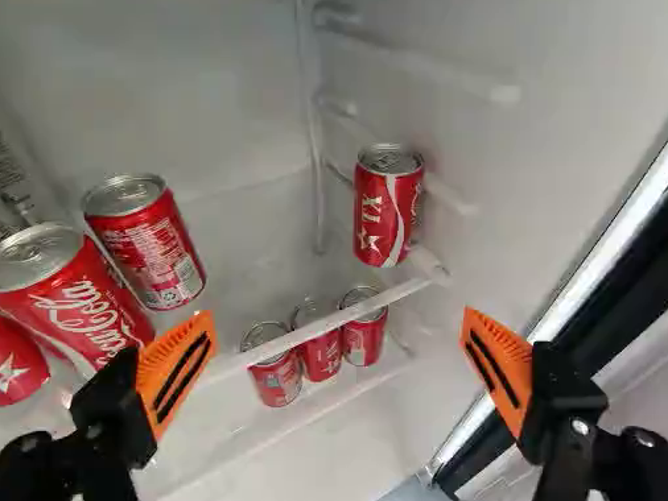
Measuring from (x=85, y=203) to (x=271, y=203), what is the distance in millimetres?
268

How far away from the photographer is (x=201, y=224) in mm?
436

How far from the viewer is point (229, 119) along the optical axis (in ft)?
1.270

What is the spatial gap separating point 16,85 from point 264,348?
33.0cm

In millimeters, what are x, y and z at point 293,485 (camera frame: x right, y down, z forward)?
(-61, 360, 478)

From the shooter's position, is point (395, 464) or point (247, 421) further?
point (395, 464)

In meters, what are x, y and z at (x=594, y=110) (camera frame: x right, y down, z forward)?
(0.131, -0.070, 0.153)

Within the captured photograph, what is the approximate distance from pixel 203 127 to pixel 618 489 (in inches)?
17.25

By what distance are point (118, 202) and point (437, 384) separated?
376 mm

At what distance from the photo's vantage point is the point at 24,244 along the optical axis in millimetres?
181

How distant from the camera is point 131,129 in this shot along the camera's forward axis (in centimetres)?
34.5

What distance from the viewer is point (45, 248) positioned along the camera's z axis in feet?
0.592

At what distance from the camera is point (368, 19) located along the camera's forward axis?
27.8 cm

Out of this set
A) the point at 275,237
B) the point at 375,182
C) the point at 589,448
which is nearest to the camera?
the point at 589,448

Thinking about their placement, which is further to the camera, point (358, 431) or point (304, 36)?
point (358, 431)

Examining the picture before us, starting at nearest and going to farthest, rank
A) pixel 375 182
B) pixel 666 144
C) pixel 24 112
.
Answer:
1. pixel 666 144
2. pixel 375 182
3. pixel 24 112

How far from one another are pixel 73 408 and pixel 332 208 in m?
0.415

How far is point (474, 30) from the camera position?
7.63 inches

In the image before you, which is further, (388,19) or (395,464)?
(395,464)

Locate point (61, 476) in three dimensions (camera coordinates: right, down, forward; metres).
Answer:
(-0.090, 0.075, 0.102)

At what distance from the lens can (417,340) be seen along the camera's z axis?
0.387 metres

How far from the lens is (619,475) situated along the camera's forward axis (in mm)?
99

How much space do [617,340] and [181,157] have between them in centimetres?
44.4
